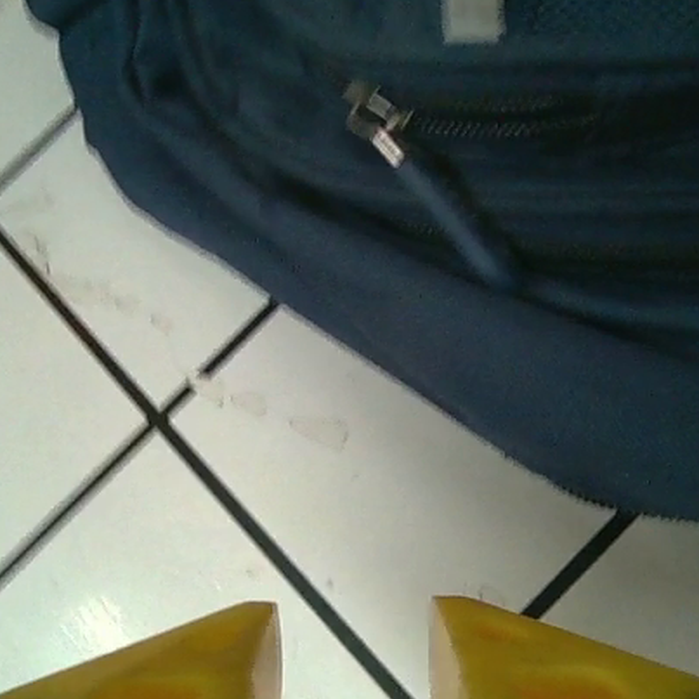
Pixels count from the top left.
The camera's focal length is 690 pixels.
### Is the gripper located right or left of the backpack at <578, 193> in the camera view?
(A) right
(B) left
B

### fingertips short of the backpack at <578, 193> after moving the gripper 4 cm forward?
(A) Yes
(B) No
A

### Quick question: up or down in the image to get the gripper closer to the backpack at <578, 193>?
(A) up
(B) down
A

